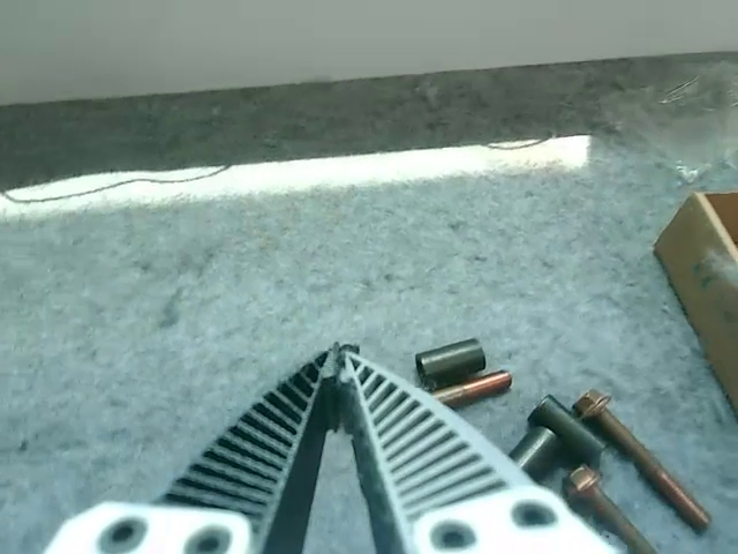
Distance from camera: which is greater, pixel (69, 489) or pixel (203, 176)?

Pixel (203, 176)

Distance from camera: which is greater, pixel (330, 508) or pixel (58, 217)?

Pixel (58, 217)

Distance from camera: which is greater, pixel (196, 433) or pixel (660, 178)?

Pixel (660, 178)

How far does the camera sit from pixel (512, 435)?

26.4 cm

